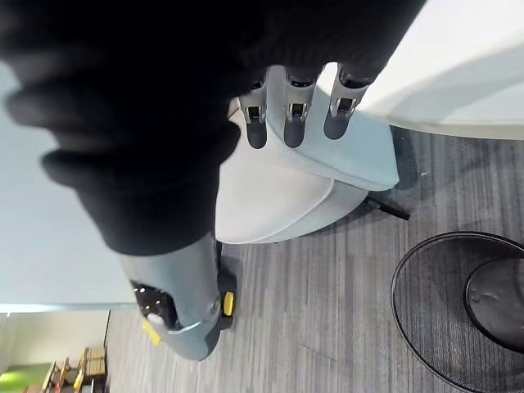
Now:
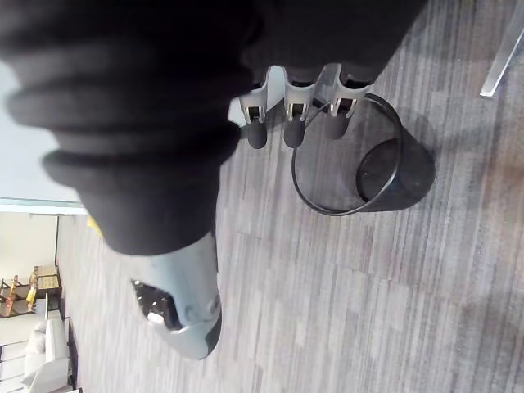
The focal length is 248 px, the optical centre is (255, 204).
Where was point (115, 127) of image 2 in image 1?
on the gripper
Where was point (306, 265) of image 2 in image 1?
out of view
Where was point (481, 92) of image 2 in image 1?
out of view
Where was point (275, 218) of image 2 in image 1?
[355, 340]
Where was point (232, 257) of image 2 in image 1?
[299, 382]
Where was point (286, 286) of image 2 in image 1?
out of view
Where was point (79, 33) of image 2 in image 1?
on the gripper
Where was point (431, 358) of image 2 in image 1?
out of view
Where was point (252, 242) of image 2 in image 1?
[326, 368]
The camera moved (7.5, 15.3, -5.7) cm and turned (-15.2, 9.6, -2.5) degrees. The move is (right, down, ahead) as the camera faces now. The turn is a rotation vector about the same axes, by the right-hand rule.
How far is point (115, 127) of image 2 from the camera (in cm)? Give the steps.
Match in image 1: it moves with the camera, so can't triangulate
Depth by eye ≈ 4.4 cm
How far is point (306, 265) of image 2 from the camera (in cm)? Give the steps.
Match in image 1: out of view, so can't triangulate
Depth by eye ≈ 80.1 cm
